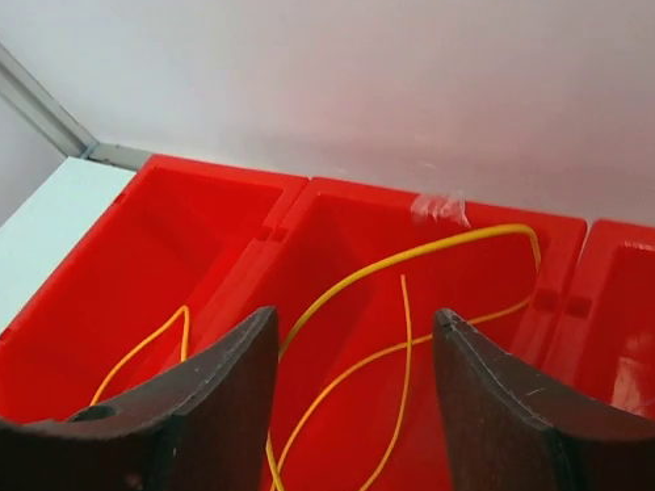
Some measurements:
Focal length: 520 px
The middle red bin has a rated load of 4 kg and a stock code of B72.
Find the distance between point x=324, y=302 and the camera. No need to be exact.

24 centimeters

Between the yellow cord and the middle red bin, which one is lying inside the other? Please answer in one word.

Cord

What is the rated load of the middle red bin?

4 kg

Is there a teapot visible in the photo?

No, there is not.

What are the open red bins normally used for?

They are normally used for storing and sorting items.

From where this photo was taken, how far away is point x=415, y=21? No need to be exact.

21 centimeters

